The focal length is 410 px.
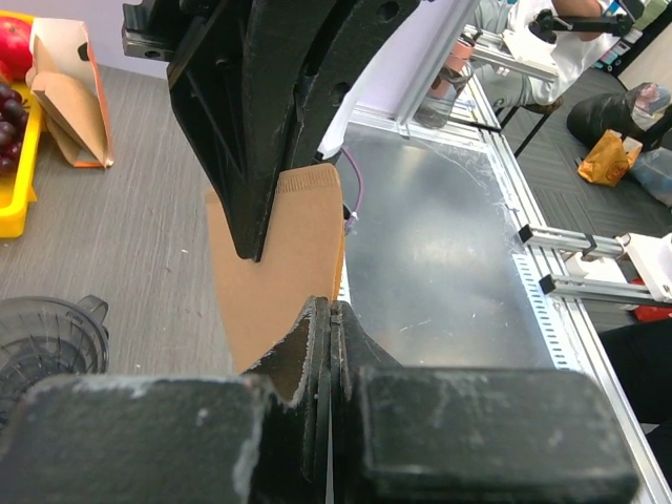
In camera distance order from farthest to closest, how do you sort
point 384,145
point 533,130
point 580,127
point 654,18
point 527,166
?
point 654,18, point 580,127, point 527,166, point 533,130, point 384,145

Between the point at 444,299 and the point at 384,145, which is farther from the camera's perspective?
the point at 384,145

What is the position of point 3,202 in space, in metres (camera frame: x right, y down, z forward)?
(-0.399, -0.062, 0.488)

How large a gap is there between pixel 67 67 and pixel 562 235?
2.847 ft

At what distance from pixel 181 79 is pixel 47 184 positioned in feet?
1.58

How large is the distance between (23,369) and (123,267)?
21.0 cm

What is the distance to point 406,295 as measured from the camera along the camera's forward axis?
2.046 ft

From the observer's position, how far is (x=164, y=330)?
0.48 metres

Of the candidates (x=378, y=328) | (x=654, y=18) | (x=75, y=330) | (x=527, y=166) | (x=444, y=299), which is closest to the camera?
(x=75, y=330)

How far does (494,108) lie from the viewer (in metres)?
1.47

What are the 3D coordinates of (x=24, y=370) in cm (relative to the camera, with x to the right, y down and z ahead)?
(-23.5, 8.7, 30.6)

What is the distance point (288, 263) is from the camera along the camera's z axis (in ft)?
0.57

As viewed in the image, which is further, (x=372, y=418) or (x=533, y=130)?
(x=533, y=130)

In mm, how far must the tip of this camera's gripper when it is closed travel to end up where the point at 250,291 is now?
56

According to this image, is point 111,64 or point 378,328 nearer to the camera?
point 378,328

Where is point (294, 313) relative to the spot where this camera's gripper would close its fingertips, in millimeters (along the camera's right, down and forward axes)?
(-15, 7, 25)

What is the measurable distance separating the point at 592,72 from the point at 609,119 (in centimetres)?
159.7

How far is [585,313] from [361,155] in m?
0.50

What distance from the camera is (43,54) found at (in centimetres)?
51.6

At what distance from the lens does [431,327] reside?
60.6 cm

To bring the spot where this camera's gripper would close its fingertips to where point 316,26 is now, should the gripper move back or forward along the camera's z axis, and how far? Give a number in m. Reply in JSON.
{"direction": "back", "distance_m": 0.028}

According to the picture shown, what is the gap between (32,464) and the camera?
3.0cm

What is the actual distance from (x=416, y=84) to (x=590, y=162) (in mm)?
2502

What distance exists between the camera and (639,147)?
2706 mm

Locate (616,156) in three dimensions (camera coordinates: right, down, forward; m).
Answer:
(1.819, -0.632, 2.649)

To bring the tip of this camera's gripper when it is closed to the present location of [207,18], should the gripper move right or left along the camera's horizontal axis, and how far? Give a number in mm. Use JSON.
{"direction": "left", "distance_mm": 39}

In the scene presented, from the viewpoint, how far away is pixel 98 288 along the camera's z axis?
47.6 centimetres
